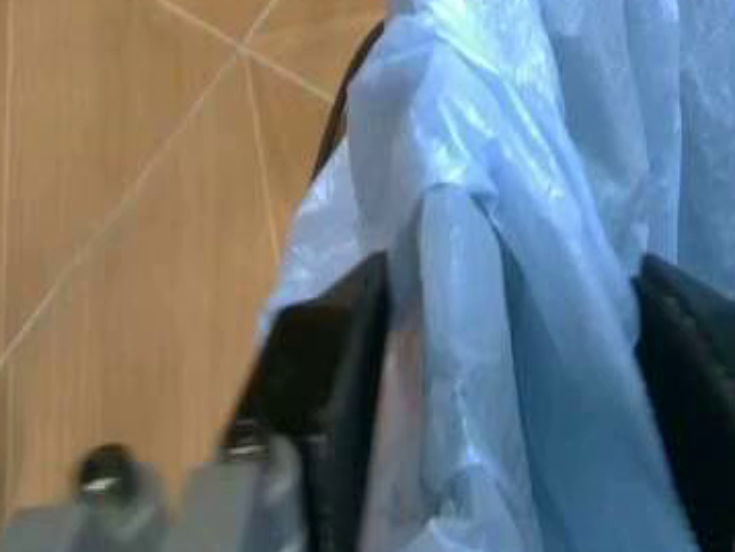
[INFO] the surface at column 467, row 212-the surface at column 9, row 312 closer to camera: The surface at column 467, row 212.
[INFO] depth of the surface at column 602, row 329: 4.7 inches.
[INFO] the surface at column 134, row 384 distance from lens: 13.6 inches.
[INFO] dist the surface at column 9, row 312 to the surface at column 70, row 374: 1.8 inches.
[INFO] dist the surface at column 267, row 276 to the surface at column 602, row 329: 10.3 inches.
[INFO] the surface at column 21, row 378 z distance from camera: 13.8 inches.
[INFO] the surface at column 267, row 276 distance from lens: 14.3 inches.
